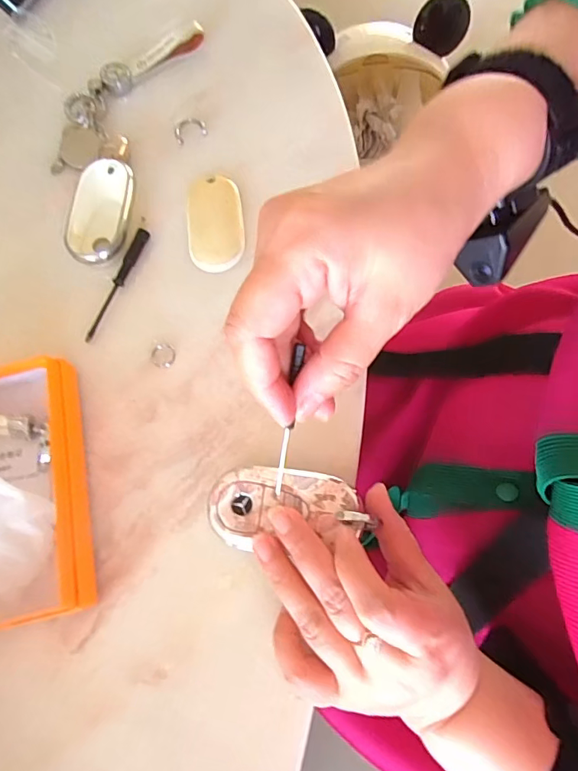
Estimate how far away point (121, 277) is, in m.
0.310
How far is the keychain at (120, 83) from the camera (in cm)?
36.8
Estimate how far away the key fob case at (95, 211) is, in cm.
32.9
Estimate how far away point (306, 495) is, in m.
0.240
